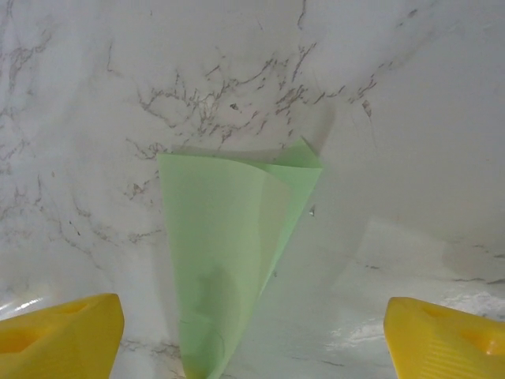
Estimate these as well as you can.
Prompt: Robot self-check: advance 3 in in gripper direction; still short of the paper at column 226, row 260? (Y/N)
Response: N

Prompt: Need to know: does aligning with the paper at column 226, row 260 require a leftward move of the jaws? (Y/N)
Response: Y

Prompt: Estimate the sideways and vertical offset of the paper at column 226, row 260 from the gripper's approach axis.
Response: 0.6 in to the left, then 1.0 in down

